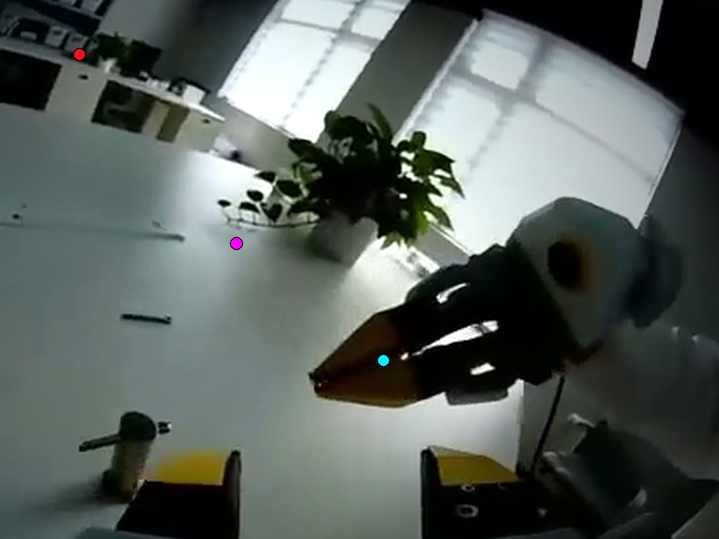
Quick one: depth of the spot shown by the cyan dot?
about 0.17 m

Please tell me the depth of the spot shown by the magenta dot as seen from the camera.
about 0.59 m

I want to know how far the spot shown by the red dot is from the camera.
about 3.06 m

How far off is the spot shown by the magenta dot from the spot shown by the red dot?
about 4.91 m

